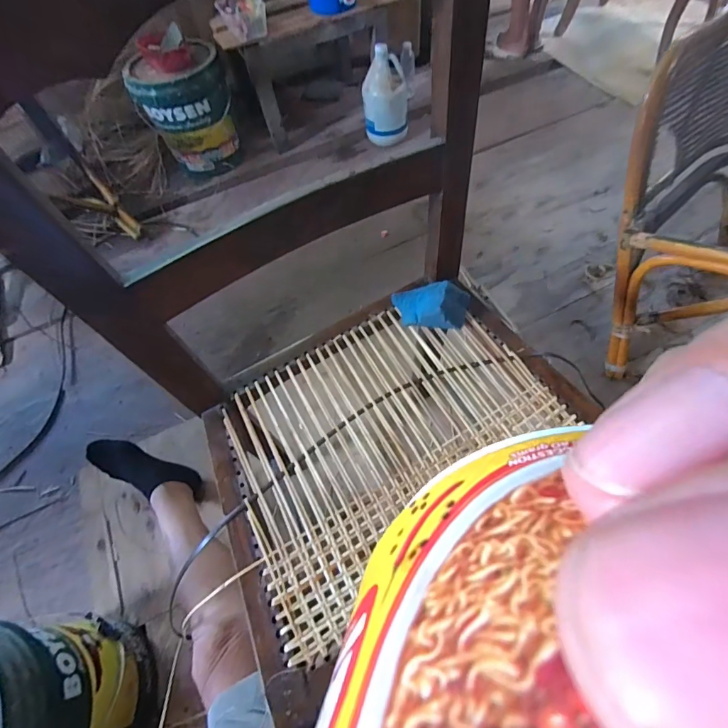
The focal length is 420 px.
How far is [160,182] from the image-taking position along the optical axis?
1.470m

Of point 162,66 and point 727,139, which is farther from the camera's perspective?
point 162,66

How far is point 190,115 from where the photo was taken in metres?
1.307

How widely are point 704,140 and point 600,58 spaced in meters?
1.118

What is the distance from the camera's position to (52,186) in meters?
1.444

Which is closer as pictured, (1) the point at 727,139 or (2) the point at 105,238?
(1) the point at 727,139

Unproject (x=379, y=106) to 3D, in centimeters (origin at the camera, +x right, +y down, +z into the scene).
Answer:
(6.3, -89.6, 140.0)

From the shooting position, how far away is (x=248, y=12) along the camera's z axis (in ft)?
4.042

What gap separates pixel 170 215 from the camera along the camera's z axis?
55.84 inches

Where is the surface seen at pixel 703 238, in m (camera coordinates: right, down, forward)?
(0.977, -0.368, 1.120)

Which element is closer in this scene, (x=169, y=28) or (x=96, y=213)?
(x=169, y=28)

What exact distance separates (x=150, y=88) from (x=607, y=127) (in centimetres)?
150.8

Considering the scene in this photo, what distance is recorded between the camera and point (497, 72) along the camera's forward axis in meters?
1.737

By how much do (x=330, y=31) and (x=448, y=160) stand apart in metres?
1.226

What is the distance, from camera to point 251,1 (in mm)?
1224

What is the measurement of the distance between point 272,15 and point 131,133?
0.618 meters

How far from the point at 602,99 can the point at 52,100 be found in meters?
1.911

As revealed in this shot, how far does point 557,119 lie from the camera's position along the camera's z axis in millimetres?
1490

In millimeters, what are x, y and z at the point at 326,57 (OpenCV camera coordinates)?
(-144, -1289, 1702)

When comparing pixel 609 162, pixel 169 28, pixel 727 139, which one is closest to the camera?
pixel 727 139

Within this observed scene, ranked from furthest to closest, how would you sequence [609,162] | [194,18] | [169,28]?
1. [194,18]
2. [609,162]
3. [169,28]

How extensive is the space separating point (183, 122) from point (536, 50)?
1.457m

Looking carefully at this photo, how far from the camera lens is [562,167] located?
1485 millimetres
